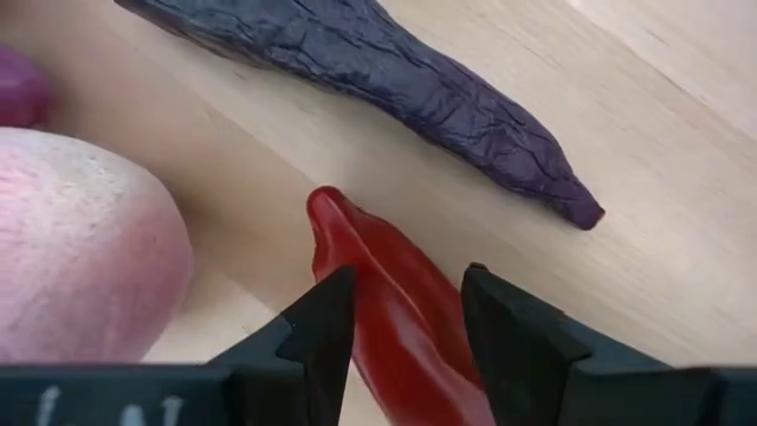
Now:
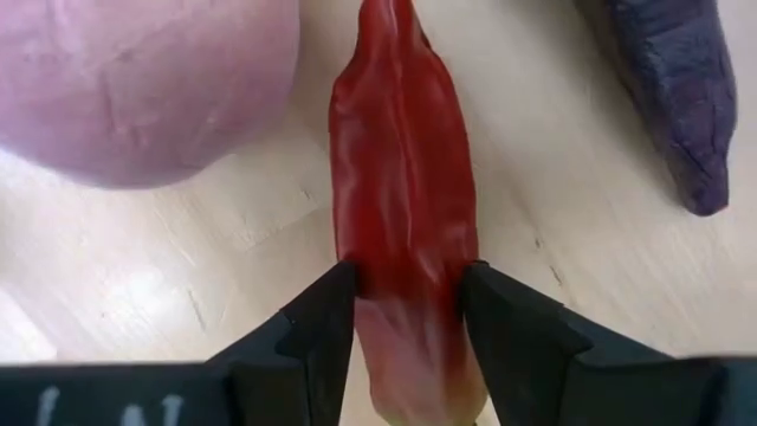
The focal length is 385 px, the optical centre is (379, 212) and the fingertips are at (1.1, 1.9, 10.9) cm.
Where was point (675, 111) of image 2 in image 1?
[498, 165]
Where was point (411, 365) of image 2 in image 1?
out of view
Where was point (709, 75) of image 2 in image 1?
[507, 129]
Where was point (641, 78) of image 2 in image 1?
[458, 153]
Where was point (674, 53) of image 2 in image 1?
[467, 128]
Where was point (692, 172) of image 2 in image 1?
[549, 201]
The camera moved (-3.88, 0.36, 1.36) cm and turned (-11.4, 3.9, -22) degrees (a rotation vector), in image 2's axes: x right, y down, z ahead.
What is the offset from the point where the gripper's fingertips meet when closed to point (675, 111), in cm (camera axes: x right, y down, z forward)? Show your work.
Match in image 1: (498, 165)
Lens distortion: small
Without the rotation = (498, 165) rotated by (11.4, -3.9, 22) degrees = (497, 133)
Parallax in x = 497 - 675 = -178 px
Pixels from centre = 497 - 379 = 118 px
Depth = (focal length * move right - pixels from centre * move ahead) / parallax = (385 * (-3.88) - 118 * 1.36) / (-178) = (-1493.8 - 160.48) / (-178) = -1654.28 / (-178) = 9.3 cm
Right of the camera = (x - centre x) * depth / focal length = (675 - 379) * 9.3 / 385 = 7.2 cm
Down from the camera = (y - centre y) * depth / focal length = (111 - 212) * 9.3 / 385 = -2.4 cm
Offset = (right, down, depth) - fingertips = (7.2, -2.4, 9.3) - (1.1, 1.9, 10.9) = (6.1, -4.3, -1.6) cm
Would the fingertips close on that exact spot? no
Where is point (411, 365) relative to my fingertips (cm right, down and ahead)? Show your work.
Match in image 1: out of view, so can't triangulate
Estimated depth ~ 11.2 cm
Right of the camera = (x - centre x) * depth / focal length = (411 - 379) * 11.2 / 385 = 0.9 cm
Down from the camera = (y - centre y) * depth / focal length = (365 - 212) * 11.2 / 385 = 4.5 cm
Offset = (right, down, depth) - fingertips = (0.9, 4.5, 11.2) - (1.1, 1.9, 10.9) = (-0.2, 2.6, 0.3) cm
Would the fingertips close on that exact spot? no
